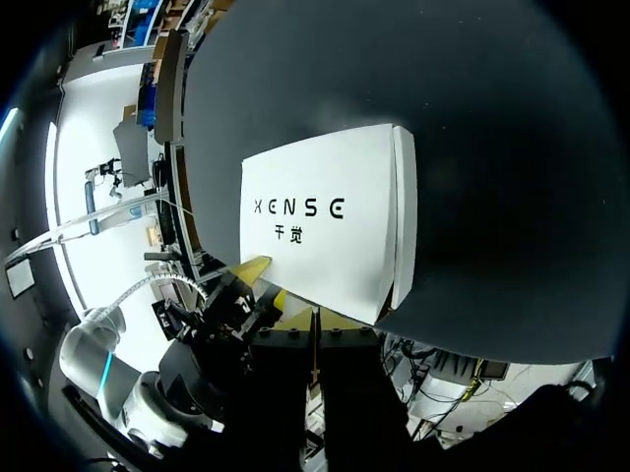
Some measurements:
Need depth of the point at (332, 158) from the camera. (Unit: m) 0.148 metres from the camera.
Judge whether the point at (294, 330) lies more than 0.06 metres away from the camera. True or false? true
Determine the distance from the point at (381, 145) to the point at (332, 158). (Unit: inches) I get 1.6 inches.
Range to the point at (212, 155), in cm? I'd say 39.1 centimetres.
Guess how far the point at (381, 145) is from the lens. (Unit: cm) Roughly 12.3 centimetres from the viewpoint.
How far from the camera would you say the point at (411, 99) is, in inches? About 5.1 inches.
